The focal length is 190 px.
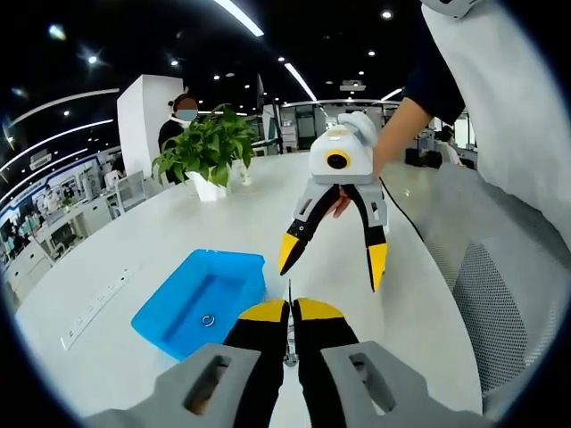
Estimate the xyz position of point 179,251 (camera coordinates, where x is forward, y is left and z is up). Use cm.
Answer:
(36.6, 24.5, -8.1)

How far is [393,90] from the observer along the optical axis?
4.314 meters

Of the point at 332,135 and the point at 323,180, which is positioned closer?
the point at 332,135

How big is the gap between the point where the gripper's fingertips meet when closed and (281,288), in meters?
0.149

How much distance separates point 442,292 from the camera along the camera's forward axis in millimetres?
185

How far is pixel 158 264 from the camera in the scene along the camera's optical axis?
319 mm

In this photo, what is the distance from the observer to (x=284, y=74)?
372.9cm

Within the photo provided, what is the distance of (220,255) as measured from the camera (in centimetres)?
26.0

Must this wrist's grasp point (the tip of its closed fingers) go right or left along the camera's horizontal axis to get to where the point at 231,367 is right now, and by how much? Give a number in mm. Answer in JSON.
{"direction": "left", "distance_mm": 22}

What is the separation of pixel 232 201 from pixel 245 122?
0.286 m

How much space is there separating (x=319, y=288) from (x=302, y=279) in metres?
0.031

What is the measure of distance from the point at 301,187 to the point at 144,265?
0.561 meters

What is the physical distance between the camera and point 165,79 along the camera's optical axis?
2224 mm

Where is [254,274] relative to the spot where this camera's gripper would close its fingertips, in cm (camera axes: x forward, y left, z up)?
(10.2, 4.5, -1.3)

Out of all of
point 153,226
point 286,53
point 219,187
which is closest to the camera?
point 153,226

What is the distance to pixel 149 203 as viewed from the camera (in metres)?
0.790

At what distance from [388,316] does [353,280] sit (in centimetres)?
8.0

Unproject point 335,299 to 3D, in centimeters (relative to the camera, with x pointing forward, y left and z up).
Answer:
(22.6, -6.0, -11.1)

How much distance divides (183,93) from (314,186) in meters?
4.101

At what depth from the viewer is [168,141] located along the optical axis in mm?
567

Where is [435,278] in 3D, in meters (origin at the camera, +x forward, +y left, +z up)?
(0.212, -0.224, -0.098)

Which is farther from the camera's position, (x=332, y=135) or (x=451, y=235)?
(x=451, y=235)

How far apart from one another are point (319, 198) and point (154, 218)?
648 millimetres

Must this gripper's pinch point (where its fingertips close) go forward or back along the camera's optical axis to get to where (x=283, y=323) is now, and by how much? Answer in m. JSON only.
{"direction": "back", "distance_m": 0.033}

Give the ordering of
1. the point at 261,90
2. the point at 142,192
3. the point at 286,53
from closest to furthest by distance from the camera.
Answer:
the point at 261,90, the point at 142,192, the point at 286,53

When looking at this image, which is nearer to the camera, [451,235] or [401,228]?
[451,235]

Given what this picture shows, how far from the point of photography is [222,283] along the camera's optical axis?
0.879ft
